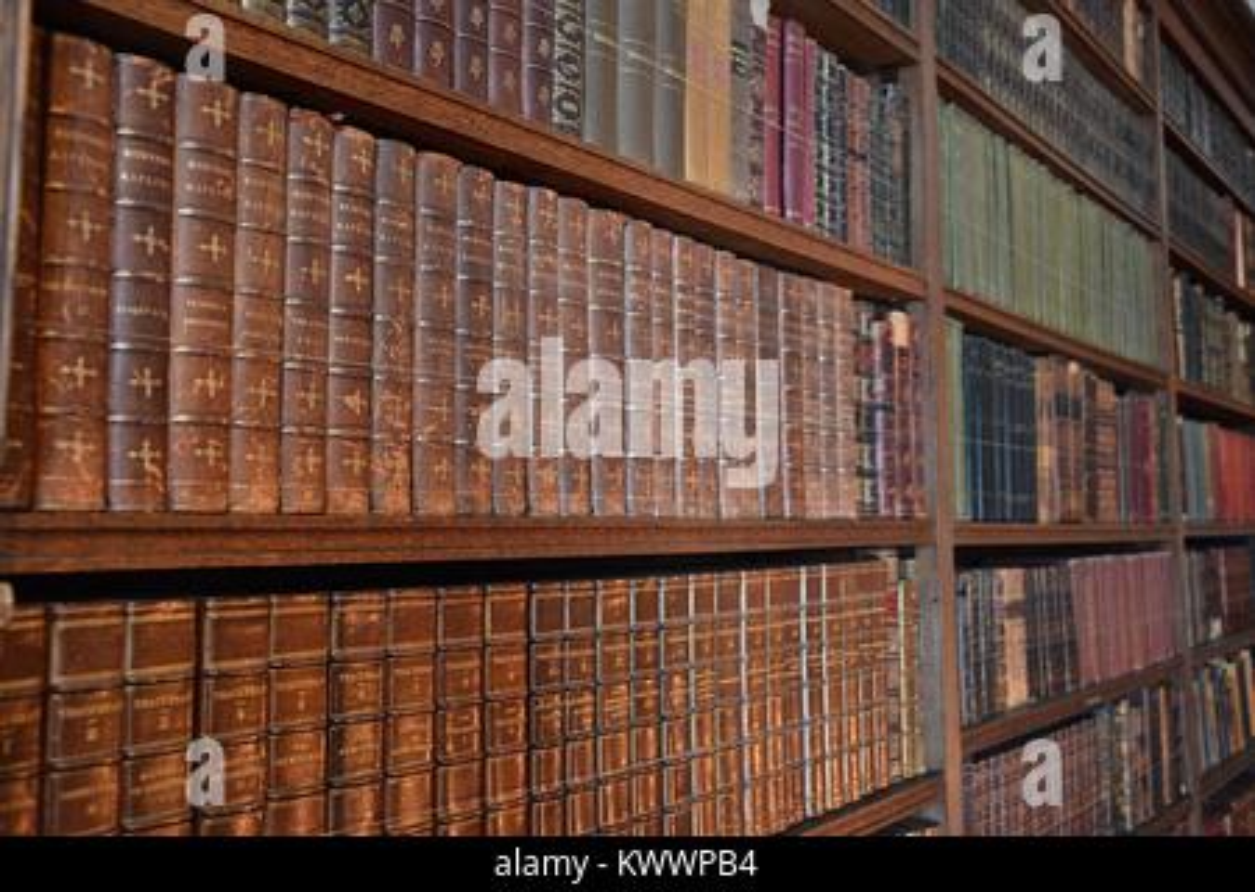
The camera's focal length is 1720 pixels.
Query: How far off is the leather-bound book at (73, 274) from whoever took this picture, in cm? Answer in a sentence.
Result: As far as I can tell, the leather-bound book at (73, 274) is 80.8 cm from the camera.
Query: Please tell me the depth of pixel (297, 143) as seen from the camera. [cm] Answer in a sentence.
Result: The picture puts pixel (297, 143) at a depth of 88.6 cm.
Query: Is pixel (288, 536) less than 100 cm out from the lens? Yes or no?
Result: Yes
